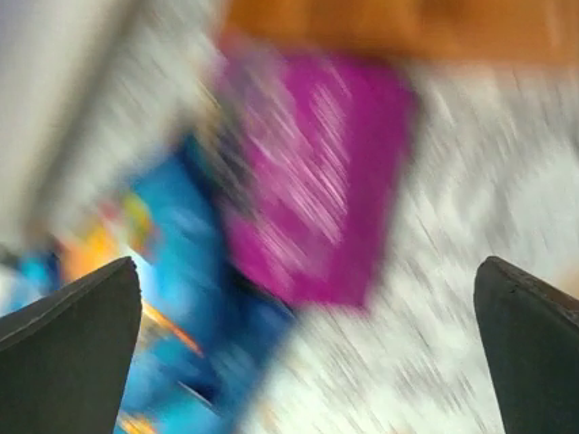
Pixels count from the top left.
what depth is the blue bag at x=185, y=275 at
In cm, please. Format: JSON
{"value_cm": 35}
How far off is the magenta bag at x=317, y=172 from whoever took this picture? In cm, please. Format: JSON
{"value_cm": 30}
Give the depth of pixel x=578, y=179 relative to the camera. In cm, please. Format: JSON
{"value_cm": 27}
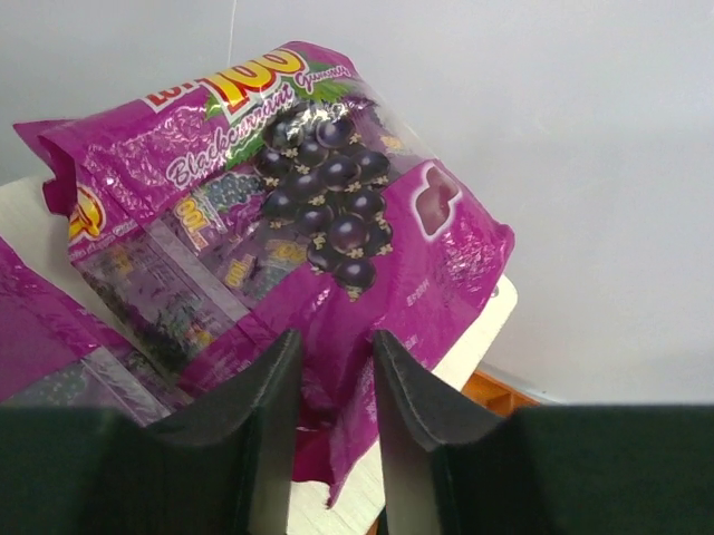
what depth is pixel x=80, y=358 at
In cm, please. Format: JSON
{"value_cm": 12}
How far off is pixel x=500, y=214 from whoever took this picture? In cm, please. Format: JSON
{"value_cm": 45}
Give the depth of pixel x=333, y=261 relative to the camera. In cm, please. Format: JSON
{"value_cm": 16}
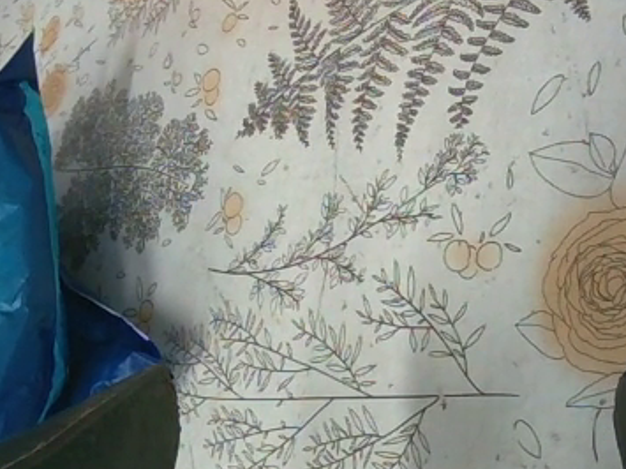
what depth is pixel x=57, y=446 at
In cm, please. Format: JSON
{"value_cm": 10}
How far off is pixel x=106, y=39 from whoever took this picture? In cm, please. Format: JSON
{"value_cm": 39}
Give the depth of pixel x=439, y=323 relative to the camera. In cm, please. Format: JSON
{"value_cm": 21}
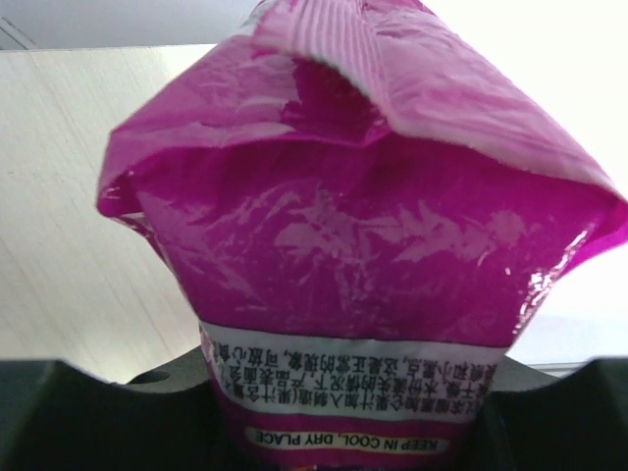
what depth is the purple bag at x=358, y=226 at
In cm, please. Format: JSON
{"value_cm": 6}
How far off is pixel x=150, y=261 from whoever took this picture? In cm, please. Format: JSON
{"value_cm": 20}
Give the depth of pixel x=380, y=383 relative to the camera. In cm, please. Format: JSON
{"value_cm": 6}
